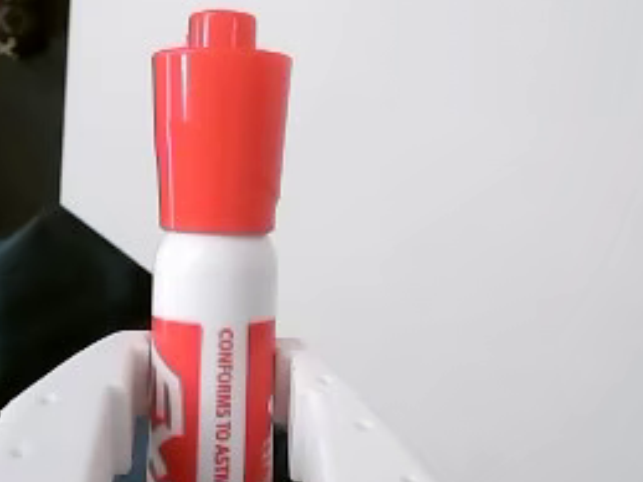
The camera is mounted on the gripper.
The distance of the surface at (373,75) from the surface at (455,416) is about 13.7 cm.
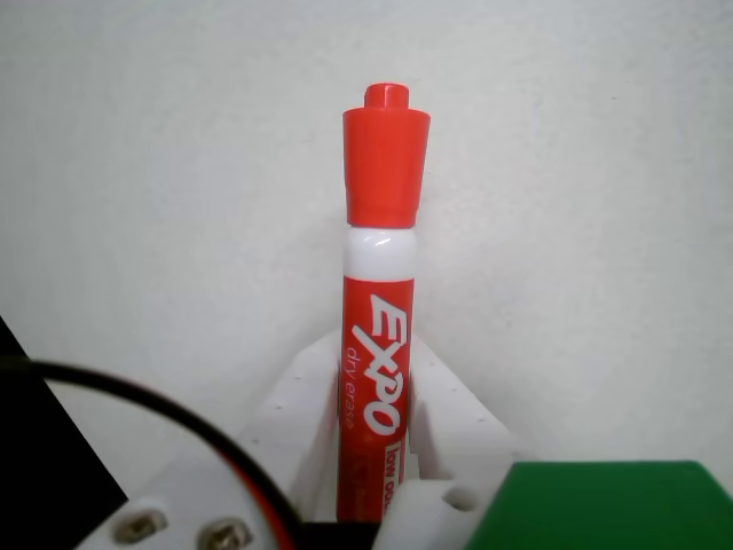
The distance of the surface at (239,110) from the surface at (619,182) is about 12.4 cm.
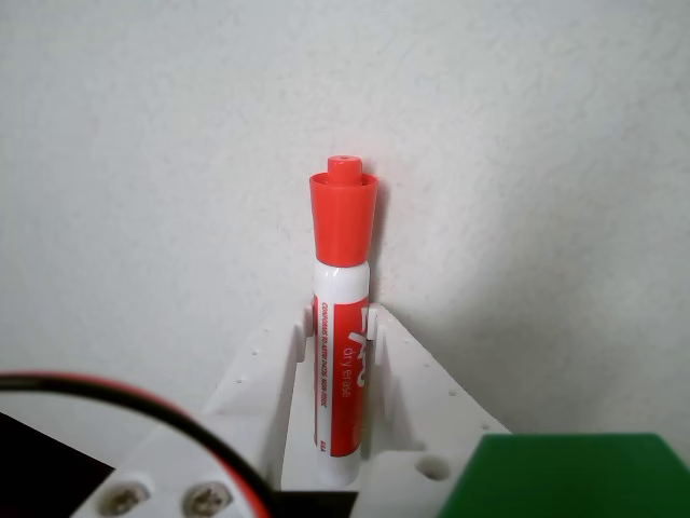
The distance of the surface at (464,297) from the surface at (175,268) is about 12.0 cm.
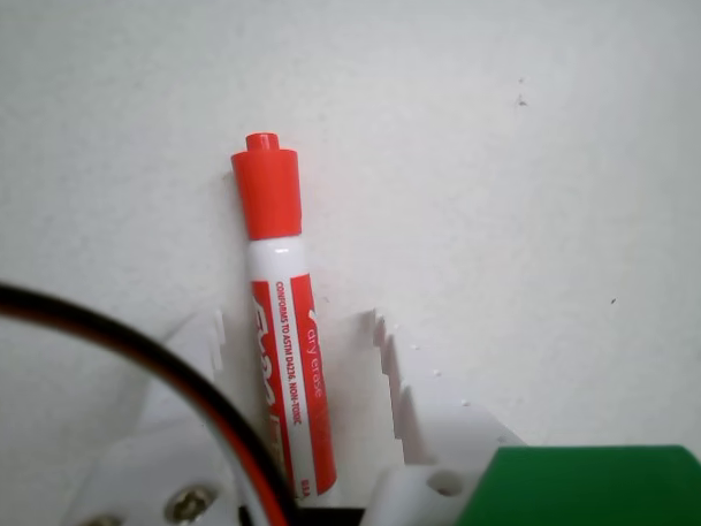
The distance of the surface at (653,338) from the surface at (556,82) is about 10.2 cm.
